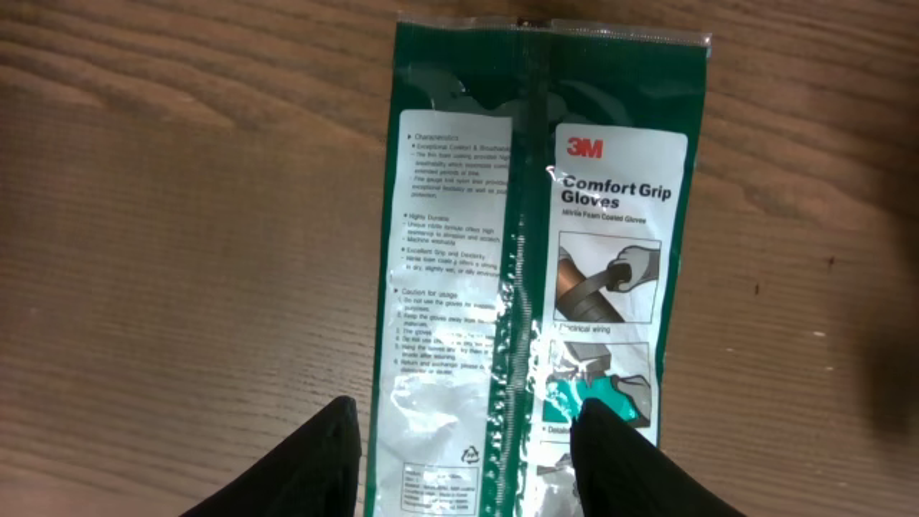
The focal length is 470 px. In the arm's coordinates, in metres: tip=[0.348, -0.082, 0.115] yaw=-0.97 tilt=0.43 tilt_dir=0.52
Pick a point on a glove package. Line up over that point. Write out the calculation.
Glove package: pixel (547, 114)
Spot straight below the gripper: (450, 328)
Offset right in the picture ~ 0.041 m
Offset up in the picture ~ 0.093 m
Picture right, in the arm's axes = (cos(yaw), sin(yaw)) = (cos(-0.97), sin(-0.97)) = (0.565, -0.825)
Picture up, in the arm's axes = (-sin(yaw), cos(yaw)) = (0.825, 0.565)
Move = offset right * picture right + offset up * picture up = 0.041 * (0.565, -0.825) + 0.093 * (0.825, 0.565) = (0.100, 0.019) m
New position = tip + move = (0.348, -0.082) + (0.100, 0.019) = (0.448, -0.063) m
Length of the move = sqrt(0.100**2 + 0.019**2) = 0.102 m
Lined up before the move (within 0.02 m)? 0.102 >= 0.02, so no
